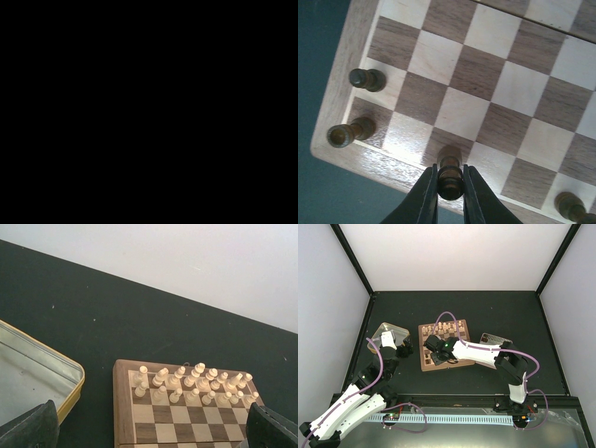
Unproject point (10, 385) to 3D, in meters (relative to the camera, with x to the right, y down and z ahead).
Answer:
(-0.200, 0.071, 0.331)

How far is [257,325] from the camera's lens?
0.702 metres

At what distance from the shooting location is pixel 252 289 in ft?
2.217

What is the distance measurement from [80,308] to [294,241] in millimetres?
552

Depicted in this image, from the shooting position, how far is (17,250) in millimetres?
564

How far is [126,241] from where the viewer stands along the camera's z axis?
0.589m

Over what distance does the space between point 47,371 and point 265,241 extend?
58.5 centimetres

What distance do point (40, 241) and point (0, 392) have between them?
0.428 m

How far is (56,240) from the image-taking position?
1.943 feet

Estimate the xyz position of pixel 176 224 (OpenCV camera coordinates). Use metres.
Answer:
(0.066, -0.268, 0.558)

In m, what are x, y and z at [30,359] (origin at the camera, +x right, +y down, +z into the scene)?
(-0.186, 0.036, 0.363)

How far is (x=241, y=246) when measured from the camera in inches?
23.17

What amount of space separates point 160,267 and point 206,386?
360mm

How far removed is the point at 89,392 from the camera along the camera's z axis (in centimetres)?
36.5

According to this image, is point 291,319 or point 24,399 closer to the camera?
point 24,399

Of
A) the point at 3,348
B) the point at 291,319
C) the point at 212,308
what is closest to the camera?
the point at 3,348

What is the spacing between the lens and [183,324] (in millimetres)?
574

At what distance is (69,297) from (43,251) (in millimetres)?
203

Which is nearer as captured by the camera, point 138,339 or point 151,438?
point 151,438

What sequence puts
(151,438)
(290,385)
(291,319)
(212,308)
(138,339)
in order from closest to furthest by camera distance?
1. (151,438)
2. (138,339)
3. (290,385)
4. (212,308)
5. (291,319)

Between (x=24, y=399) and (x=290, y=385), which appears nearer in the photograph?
(x=24, y=399)

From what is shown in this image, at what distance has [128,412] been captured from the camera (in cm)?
33.6

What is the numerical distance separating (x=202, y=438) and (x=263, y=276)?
50.4 cm
